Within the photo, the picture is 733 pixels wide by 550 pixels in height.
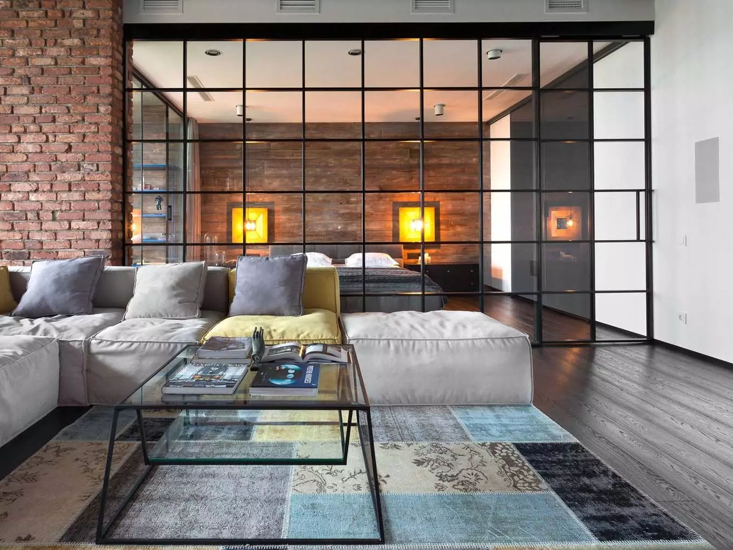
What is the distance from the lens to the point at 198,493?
1702 millimetres

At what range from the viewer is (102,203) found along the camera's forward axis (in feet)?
12.7

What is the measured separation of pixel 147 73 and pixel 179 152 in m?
0.79

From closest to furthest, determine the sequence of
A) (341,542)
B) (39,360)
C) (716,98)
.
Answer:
(341,542) → (39,360) → (716,98)

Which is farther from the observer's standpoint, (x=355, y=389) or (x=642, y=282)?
(x=642, y=282)

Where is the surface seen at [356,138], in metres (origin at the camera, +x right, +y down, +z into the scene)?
(-0.09, -1.18, 4.29)

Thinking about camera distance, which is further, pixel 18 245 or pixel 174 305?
pixel 18 245

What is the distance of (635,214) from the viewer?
181 inches

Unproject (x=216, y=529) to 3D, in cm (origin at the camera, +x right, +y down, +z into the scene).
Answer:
(-46, 78, 148)

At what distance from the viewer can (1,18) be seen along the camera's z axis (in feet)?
12.3

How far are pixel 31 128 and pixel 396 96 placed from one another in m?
3.04

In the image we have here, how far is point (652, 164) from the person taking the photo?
455 centimetres

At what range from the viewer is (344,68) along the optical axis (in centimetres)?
430

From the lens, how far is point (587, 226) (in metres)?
4.52

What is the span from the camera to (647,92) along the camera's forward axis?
15.0 feet

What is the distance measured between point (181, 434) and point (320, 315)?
59.1 inches

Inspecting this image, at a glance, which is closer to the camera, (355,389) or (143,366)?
(355,389)

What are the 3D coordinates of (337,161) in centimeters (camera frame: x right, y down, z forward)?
(-26, -98, 430)

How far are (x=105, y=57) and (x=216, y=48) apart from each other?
899 mm

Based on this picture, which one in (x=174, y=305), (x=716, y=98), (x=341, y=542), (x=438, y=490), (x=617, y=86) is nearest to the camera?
(x=341, y=542)

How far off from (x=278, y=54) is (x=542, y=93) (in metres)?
2.30

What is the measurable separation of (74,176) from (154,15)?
4.99 feet

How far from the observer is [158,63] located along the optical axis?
421cm
